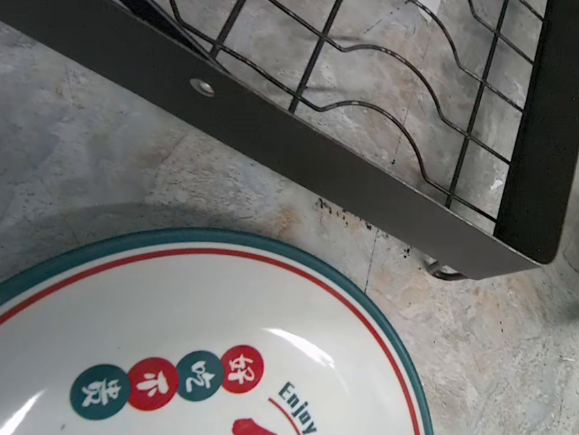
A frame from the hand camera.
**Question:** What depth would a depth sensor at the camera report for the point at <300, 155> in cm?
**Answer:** 18.6

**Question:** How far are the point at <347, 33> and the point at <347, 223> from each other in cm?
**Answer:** 9.4

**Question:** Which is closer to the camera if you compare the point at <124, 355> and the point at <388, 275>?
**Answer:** point at <124, 355>

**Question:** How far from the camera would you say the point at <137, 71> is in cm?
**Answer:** 18.3

